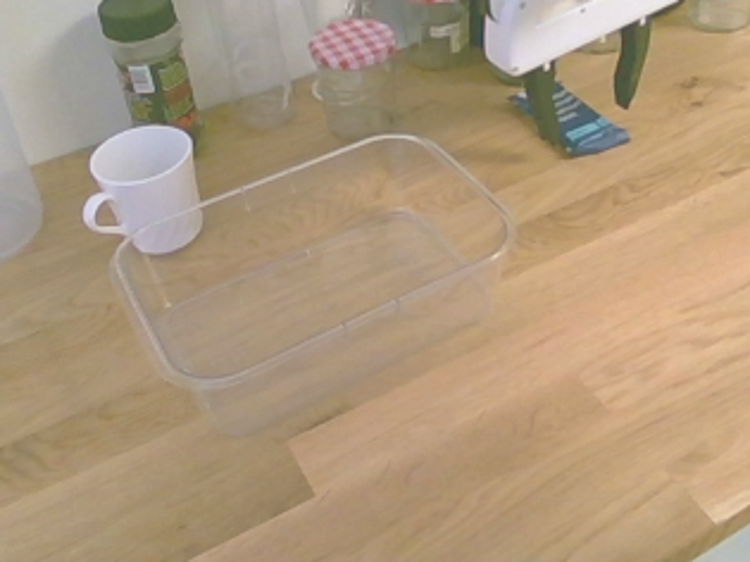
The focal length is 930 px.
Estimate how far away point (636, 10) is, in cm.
79.9
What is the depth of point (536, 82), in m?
0.799
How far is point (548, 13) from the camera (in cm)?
74.8
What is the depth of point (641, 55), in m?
0.843
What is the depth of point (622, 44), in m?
0.841
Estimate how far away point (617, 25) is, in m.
0.795
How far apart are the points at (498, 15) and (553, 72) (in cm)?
8.6
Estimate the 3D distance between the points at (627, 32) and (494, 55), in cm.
14.4
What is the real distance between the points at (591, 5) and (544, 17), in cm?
4.8
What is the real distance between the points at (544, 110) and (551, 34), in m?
0.085
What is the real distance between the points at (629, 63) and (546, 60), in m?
0.112
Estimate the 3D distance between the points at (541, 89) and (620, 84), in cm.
10.9
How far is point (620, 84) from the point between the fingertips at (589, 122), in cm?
4.6
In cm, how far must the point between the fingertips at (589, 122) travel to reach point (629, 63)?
6.6
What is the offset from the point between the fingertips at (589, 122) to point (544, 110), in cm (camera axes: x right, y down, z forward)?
-4.8, -0.8, -4.7
